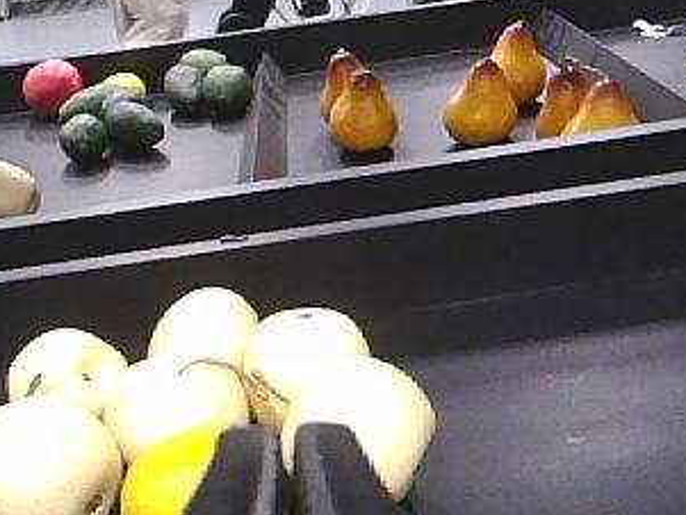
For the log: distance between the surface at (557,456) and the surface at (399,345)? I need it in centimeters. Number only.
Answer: 17.9
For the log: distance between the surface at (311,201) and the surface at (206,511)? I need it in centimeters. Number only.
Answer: 84.3
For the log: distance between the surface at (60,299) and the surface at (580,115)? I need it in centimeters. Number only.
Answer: 51.5
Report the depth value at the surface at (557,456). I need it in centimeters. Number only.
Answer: 65.7
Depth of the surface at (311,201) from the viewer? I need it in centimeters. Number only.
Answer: 93.7
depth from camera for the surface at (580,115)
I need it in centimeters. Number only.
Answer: 105.8
